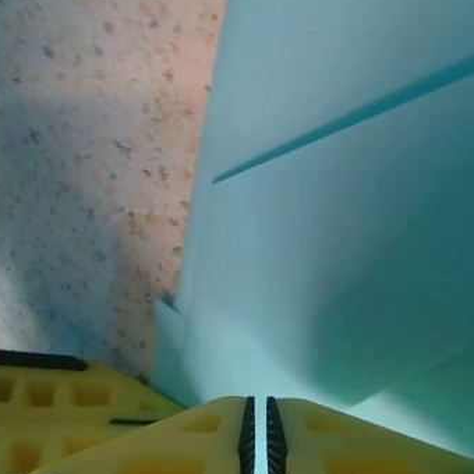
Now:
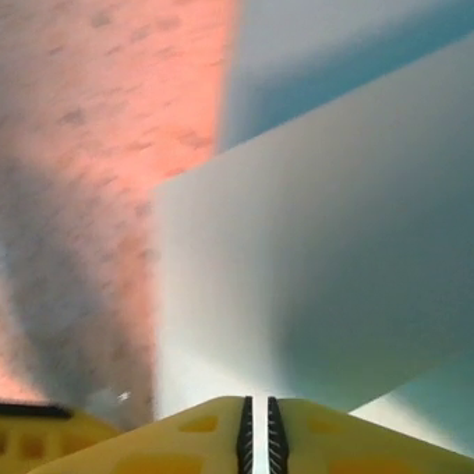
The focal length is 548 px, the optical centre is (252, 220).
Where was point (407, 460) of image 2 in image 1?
on the gripper
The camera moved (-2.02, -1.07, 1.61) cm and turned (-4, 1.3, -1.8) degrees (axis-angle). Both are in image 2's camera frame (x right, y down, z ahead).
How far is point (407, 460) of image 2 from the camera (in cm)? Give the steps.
Same point in image 1: it moves with the camera, so can't triangulate
Depth ≈ 6.8 cm
